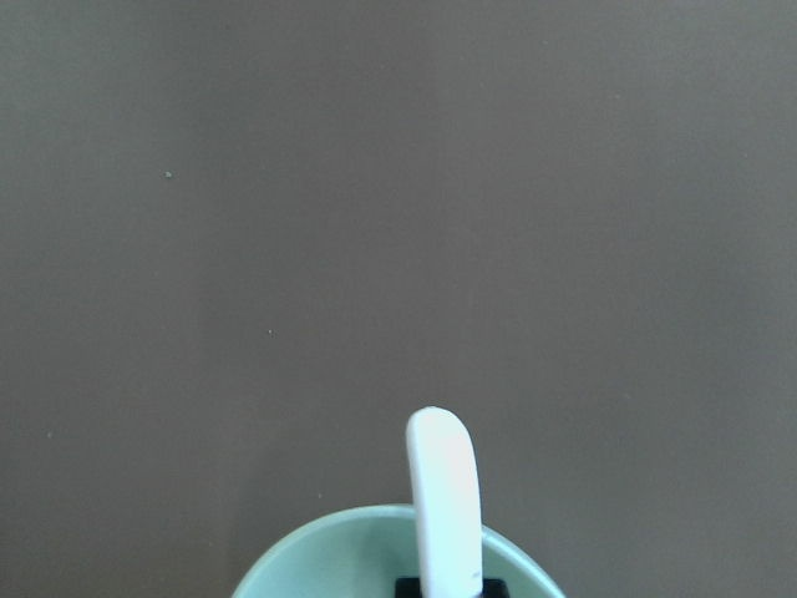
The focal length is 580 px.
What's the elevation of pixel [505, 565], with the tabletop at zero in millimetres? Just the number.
51
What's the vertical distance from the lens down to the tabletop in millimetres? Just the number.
240
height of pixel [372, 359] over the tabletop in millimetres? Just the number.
0
